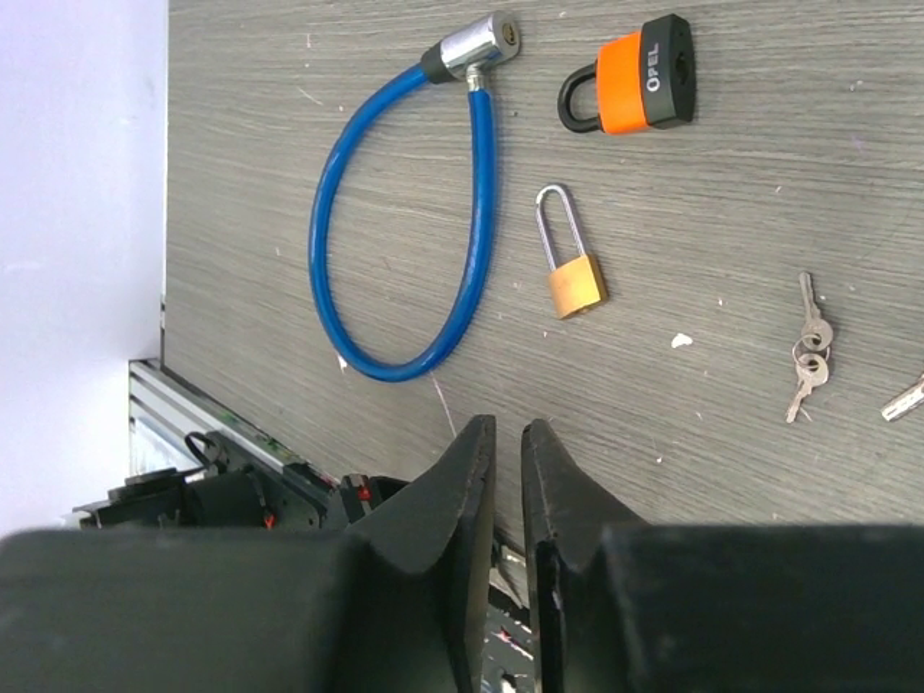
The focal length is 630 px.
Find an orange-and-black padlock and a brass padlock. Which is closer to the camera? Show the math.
Orange-and-black padlock: pixel (641, 72), depth ≈ 28.1 cm
Brass padlock: pixel (578, 288), depth ≈ 32.8 cm
Comparison: 28.1 < 32.8
Answer: orange-and-black padlock
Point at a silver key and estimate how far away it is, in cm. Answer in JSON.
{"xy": [812, 368], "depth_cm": 26.9}
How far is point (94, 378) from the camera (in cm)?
73.2
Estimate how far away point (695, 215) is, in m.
0.297
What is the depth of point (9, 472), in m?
0.690
